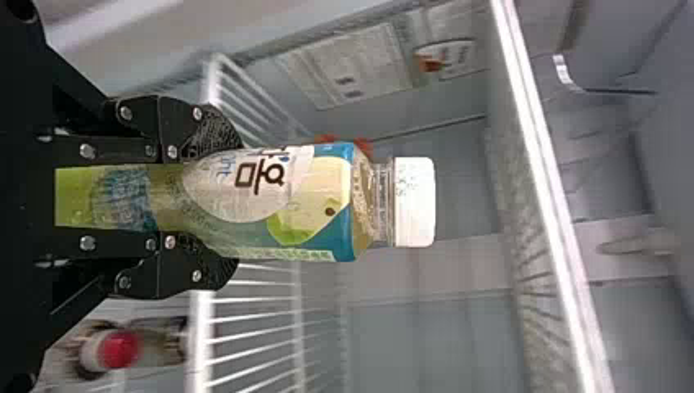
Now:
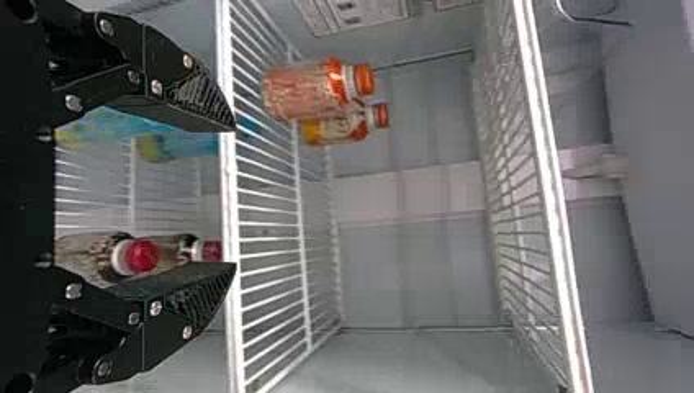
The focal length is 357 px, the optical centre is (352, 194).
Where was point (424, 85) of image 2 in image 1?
[437, 153]
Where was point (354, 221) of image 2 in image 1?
[364, 300]
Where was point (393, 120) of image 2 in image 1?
hidden
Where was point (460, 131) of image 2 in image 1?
[478, 201]
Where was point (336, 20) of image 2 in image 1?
[338, 94]
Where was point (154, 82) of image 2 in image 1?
moved
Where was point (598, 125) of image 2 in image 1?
[635, 192]
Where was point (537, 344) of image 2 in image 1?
out of view
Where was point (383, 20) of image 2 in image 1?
[386, 92]
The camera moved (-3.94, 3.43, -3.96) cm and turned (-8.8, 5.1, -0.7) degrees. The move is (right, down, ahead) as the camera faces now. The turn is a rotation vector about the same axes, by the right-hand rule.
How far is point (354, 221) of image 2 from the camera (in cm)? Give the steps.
Same point in image 1: (364, 300)
Lens distortion: small
With the camera's turn undone = (364, 300) rotated by (8.8, -5.1, 0.7) degrees = (331, 242)
Parallax in x = 331 - 354 = -23 px
Pixels from centre = 331 - 352 = -21 px
Depth = (focal length * move right - pixels from centre * move ahead) / parallax = (357 * (-3.94) - (-21) * (-3.96)) / (-23) = (-1406.58 - 83.16) / (-23) = -1489.74 / (-23) = 64.8 cm
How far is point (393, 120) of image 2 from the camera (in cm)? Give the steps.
Same point in image 1: hidden, so can't triangulate
Estimated depth ≈ 66.9 cm
